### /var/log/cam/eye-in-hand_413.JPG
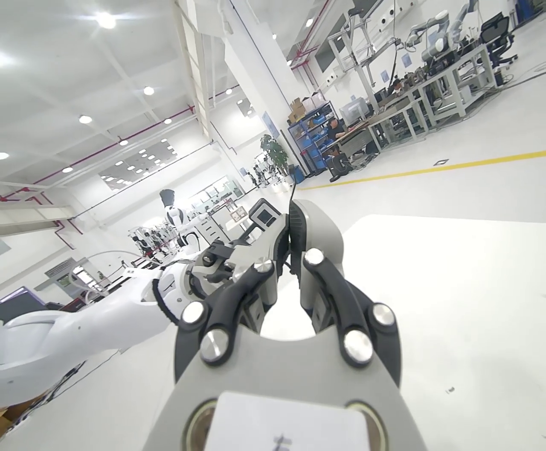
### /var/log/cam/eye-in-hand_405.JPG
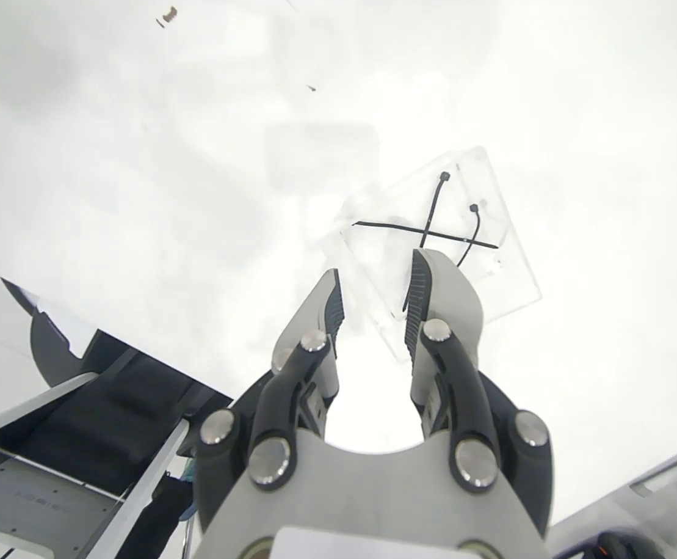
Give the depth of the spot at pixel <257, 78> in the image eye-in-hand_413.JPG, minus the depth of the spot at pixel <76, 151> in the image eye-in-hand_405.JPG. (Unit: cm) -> 395 cm
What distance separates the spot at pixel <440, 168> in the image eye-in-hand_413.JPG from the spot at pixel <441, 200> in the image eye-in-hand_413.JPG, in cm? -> 68 cm
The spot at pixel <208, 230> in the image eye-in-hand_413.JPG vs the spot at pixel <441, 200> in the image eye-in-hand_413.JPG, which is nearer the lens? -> the spot at pixel <441, 200> in the image eye-in-hand_413.JPG
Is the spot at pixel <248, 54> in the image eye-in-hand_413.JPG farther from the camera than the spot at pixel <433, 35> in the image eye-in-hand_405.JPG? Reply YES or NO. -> YES
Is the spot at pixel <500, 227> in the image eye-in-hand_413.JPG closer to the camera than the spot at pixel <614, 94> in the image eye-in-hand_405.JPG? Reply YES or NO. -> NO
